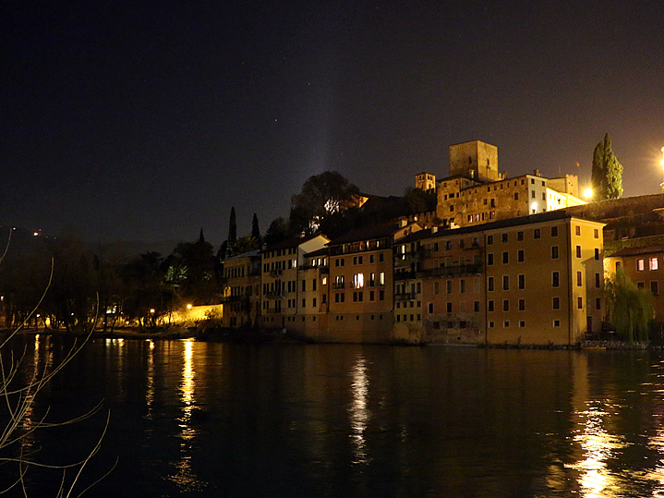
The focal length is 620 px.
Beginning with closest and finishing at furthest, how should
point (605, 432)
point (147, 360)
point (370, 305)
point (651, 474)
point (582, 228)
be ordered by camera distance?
1. point (651, 474)
2. point (605, 432)
3. point (147, 360)
4. point (582, 228)
5. point (370, 305)

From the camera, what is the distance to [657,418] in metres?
16.6

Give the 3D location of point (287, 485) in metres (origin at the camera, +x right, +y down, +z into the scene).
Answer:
(-0.78, 4.16, 10.96)

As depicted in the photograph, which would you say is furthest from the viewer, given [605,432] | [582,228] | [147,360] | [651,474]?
[582,228]

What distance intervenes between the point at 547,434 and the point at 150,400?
531 inches

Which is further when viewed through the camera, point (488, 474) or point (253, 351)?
point (253, 351)

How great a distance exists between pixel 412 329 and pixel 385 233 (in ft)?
37.5

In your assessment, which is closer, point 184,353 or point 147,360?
point 147,360

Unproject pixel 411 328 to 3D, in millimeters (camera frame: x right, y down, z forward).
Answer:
(8069, 8063, 62942)

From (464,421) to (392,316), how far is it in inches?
1913

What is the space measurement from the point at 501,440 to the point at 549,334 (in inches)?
1539

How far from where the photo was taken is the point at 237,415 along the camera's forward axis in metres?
18.3

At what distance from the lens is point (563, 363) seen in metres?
36.1

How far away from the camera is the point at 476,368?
111 feet

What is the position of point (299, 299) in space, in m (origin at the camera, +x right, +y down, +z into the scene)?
(-3.89, 6.17, 75.71)

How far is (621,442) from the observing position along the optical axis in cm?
1365

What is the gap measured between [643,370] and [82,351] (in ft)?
146

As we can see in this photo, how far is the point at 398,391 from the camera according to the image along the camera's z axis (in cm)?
2359

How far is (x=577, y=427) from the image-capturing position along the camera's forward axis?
50.5ft

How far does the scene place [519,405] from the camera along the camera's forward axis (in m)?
19.4

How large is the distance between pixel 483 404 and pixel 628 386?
8010mm

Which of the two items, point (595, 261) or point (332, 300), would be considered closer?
point (595, 261)

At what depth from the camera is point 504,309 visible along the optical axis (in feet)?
178
